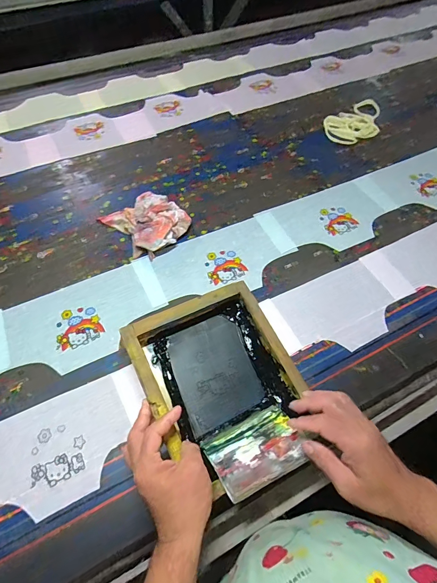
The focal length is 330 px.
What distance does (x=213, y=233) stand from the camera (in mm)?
708

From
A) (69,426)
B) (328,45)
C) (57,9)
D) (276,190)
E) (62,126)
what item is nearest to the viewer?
(69,426)

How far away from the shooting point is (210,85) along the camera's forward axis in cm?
100.2

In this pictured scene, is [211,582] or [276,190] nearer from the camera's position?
[211,582]

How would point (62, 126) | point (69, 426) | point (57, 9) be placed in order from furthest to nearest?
point (57, 9), point (62, 126), point (69, 426)

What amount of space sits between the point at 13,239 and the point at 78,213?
5.50 inches

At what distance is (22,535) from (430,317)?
2.401 feet

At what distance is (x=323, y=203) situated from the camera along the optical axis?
0.763 metres

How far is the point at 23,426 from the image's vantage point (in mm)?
501

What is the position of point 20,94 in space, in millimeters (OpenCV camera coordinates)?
(-749, -743, 1244)

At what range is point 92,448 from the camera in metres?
0.487

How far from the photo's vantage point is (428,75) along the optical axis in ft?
3.703

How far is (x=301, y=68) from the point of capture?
107.5 centimetres

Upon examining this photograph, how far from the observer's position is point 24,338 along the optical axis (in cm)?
57.3

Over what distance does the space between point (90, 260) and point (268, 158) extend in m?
0.503

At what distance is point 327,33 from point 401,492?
1369 millimetres

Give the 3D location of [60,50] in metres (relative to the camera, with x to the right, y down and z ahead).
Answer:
(-0.712, -1.086, 1.482)

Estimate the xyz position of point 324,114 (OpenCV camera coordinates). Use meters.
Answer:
(0.305, -0.512, 0.950)

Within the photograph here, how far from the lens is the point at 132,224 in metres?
0.683

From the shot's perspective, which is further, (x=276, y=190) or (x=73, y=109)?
(x=73, y=109)

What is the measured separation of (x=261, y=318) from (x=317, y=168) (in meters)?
0.485

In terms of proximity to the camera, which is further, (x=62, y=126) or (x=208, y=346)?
(x=62, y=126)

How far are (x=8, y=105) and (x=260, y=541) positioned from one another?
1.536 metres
